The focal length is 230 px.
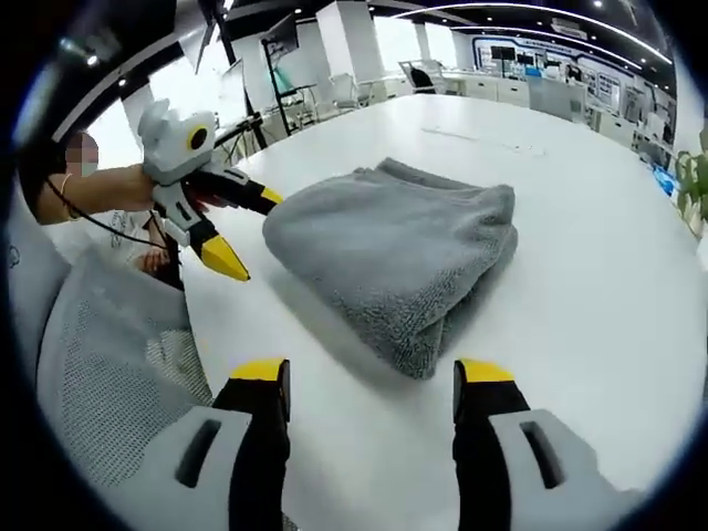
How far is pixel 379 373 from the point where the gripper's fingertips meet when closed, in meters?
0.03

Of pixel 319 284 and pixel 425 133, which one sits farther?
pixel 425 133

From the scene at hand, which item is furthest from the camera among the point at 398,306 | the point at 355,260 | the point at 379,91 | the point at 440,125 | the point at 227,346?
the point at 379,91

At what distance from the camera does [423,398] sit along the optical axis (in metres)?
0.13

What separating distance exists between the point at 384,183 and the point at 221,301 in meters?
0.22

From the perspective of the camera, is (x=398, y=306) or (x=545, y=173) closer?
(x=398, y=306)

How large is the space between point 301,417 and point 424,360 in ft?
0.32

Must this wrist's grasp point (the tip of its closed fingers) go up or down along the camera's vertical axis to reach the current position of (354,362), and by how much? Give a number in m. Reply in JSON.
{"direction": "down", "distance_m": 0.020}

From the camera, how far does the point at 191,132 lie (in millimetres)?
148

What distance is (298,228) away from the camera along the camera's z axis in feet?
0.62

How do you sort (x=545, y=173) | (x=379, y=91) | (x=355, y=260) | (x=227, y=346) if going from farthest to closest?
(x=379, y=91)
(x=545, y=173)
(x=227, y=346)
(x=355, y=260)

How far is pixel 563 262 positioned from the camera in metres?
0.17

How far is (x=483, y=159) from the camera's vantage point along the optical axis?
0.33 meters

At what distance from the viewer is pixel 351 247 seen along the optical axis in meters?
0.16

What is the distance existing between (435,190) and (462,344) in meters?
0.15

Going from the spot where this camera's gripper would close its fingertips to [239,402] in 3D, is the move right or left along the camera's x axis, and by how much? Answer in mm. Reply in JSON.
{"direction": "left", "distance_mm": 58}

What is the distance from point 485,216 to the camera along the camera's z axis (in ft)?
0.50

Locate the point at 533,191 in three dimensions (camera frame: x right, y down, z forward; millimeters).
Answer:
(232, -93, 253)

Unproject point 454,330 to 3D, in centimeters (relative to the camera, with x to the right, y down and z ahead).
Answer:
(6.6, 5.3, 15.9)

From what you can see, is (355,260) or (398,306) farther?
(355,260)

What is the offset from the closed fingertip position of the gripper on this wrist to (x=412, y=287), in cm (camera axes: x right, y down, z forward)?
(1.5, -3.9, 0.1)

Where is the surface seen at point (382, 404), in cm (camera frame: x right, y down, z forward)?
(1.1, 9.7, 13.3)

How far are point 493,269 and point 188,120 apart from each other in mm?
315

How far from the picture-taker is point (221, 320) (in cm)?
20.7

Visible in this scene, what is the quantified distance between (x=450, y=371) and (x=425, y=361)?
0.03m

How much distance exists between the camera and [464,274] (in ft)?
0.43

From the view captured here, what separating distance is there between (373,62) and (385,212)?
15.942 ft
